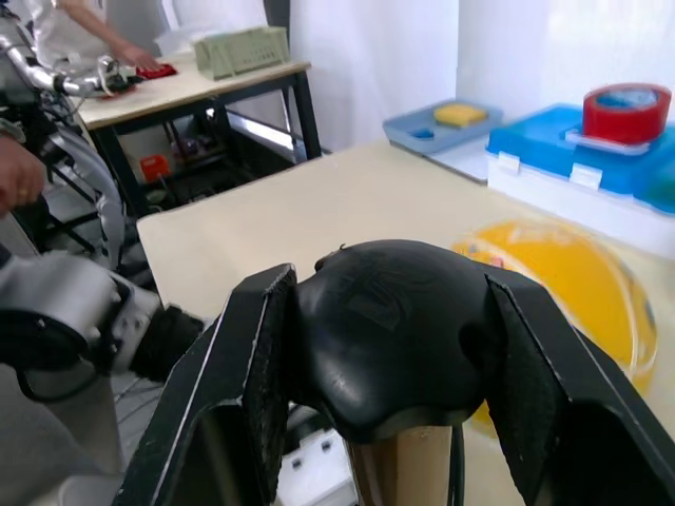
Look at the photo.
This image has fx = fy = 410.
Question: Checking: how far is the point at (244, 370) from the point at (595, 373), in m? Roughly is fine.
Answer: 0.05 metres

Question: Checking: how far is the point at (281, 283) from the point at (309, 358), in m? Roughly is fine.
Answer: 0.02 metres

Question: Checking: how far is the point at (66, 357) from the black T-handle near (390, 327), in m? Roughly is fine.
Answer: 0.30 metres

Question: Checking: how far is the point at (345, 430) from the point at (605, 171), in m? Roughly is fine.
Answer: 0.56 metres

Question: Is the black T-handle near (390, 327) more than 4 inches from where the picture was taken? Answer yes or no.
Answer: No

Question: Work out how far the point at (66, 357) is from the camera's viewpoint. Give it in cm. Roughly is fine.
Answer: 28 centimetres

